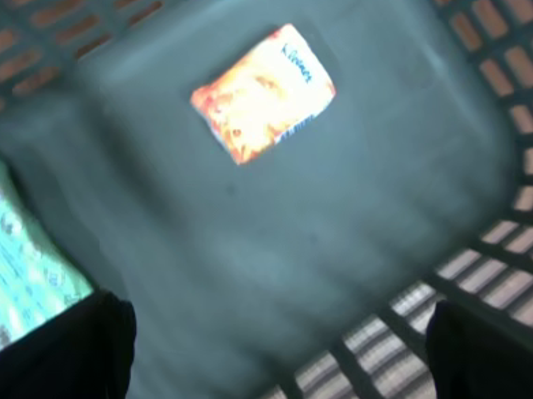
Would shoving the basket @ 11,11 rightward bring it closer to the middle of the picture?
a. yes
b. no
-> a. yes
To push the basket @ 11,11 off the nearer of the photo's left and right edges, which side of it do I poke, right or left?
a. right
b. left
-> a. right
